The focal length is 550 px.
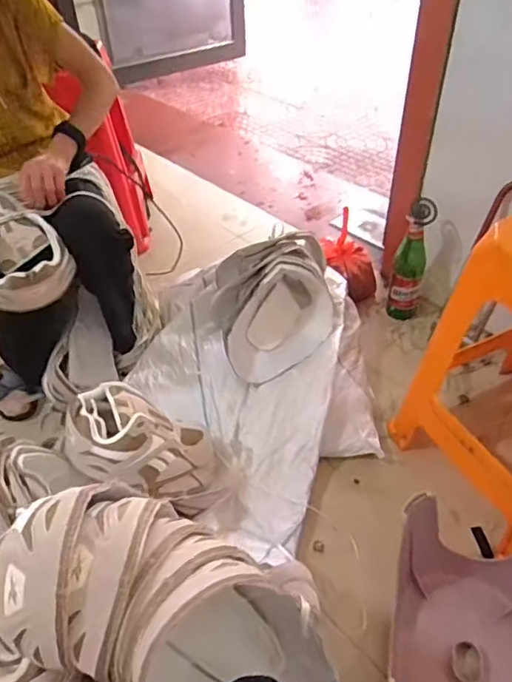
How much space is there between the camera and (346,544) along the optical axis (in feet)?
3.056

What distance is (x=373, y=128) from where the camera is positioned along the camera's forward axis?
2353mm

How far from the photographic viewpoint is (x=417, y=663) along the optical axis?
2.601ft

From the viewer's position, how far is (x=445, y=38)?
1.047 metres

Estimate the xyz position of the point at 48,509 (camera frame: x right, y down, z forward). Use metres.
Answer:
(-0.189, 0.153, 0.498)

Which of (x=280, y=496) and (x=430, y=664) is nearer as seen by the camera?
(x=430, y=664)

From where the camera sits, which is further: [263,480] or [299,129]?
[299,129]

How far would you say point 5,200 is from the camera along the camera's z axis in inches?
39.97

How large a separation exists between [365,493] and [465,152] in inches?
29.16

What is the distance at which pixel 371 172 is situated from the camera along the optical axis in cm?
205.2

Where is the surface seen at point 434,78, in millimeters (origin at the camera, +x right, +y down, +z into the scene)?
(362, -533, 1109)

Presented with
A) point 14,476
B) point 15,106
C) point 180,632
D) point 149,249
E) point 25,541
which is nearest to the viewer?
point 25,541

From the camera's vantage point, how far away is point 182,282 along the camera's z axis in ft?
4.237

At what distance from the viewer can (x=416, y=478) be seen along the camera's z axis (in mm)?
1018

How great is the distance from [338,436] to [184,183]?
116.9 cm

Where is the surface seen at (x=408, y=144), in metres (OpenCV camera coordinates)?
(0.357, -0.462, 1.286)

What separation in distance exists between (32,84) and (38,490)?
0.816 meters

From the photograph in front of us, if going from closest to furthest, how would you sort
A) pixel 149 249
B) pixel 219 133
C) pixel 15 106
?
pixel 15 106
pixel 149 249
pixel 219 133

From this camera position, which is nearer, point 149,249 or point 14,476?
point 14,476

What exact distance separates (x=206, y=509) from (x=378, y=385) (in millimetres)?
487

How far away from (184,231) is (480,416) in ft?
3.508

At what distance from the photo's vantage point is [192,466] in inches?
36.62

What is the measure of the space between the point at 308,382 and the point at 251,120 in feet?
5.928
